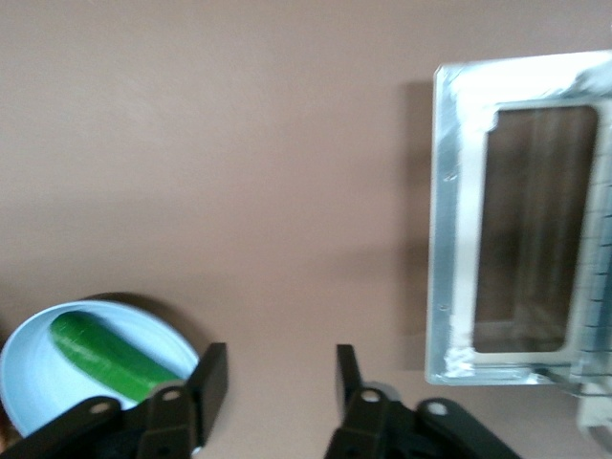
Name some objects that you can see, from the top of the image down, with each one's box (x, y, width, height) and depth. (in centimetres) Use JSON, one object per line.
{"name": "light blue bowl", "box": [0, 300, 198, 136], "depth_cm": 39.2}
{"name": "green cucumber", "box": [50, 312, 129, 91], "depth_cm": 35.1}

